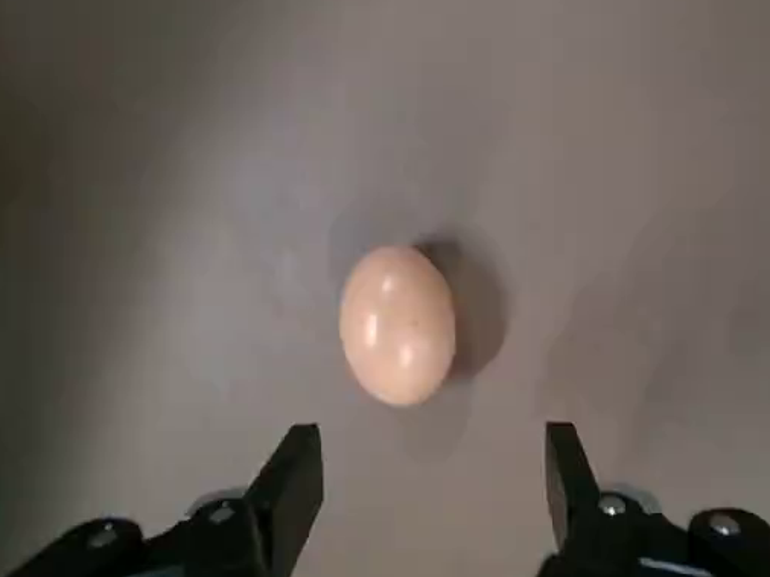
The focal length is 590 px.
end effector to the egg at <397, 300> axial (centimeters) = 5.6
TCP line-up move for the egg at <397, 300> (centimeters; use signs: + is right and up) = [-1.7, 2.5]
